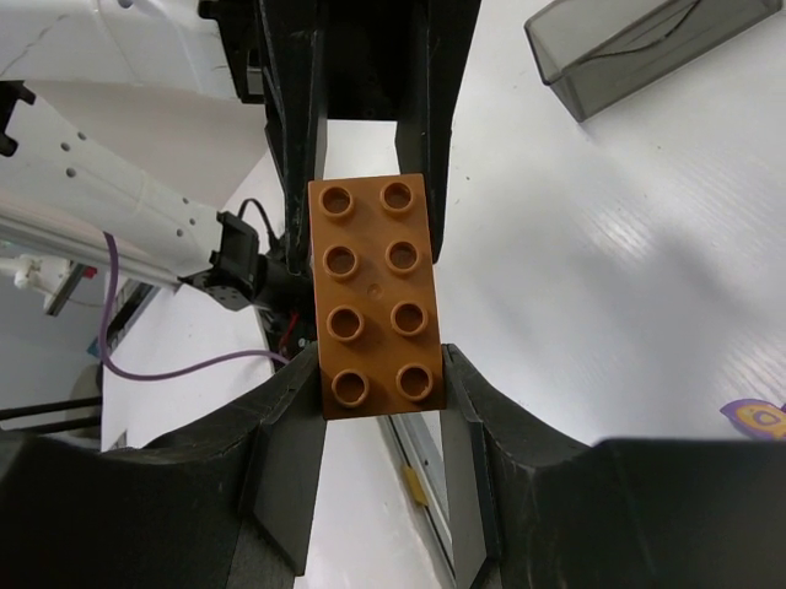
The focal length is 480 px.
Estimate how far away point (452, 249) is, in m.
0.469
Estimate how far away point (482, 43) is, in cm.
53.3
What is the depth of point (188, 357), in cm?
75.9
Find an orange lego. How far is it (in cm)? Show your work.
Pixel: (377, 328)
Edge pixels: (367, 178), (384, 413)
Apparent span = √((384 - 367)² + (413 - 178)²) = 236 px
True span ≈ 6.2 cm
Depth = focal length · true span / apparent span = 480 · 6.2 / 236 = 12.6 cm
